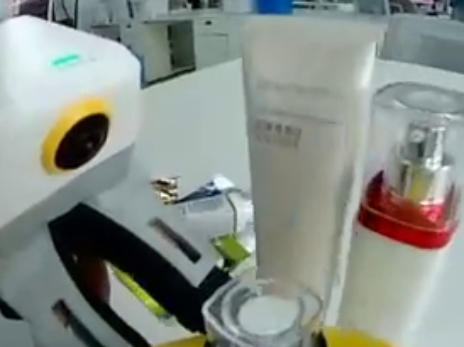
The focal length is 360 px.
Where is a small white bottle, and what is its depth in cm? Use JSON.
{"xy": [425, 126], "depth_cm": 10.7}
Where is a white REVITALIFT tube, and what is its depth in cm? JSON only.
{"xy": [309, 66], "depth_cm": 12.9}
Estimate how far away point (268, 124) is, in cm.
14.7
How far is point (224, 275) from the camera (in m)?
0.148
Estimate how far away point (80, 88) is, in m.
0.086
